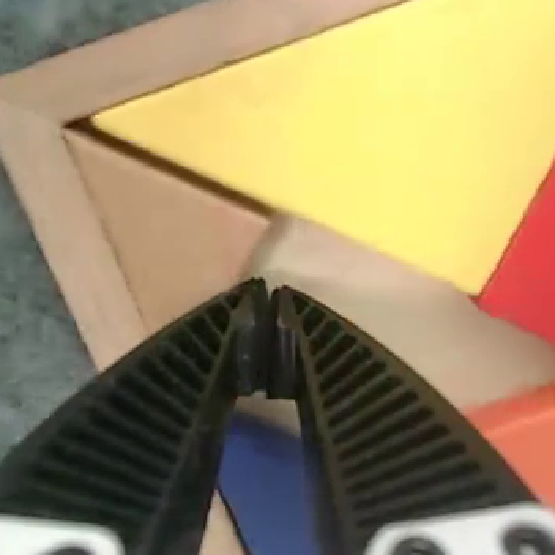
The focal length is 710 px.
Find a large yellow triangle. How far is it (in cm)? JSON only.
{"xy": [407, 128], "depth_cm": 11.2}
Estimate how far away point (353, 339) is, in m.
0.108
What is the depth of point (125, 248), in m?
0.115
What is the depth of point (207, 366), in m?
0.106
